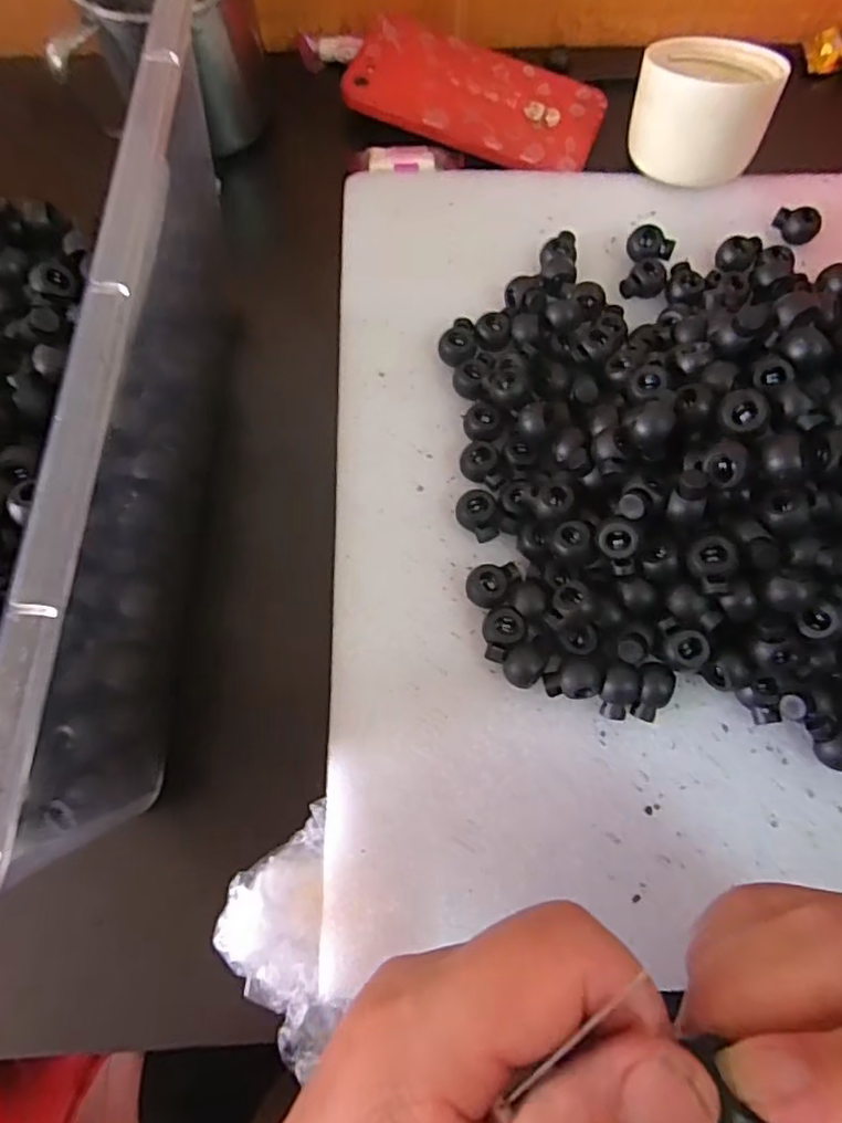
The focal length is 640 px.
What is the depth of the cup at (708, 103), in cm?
32.9
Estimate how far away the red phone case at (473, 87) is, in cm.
35.6
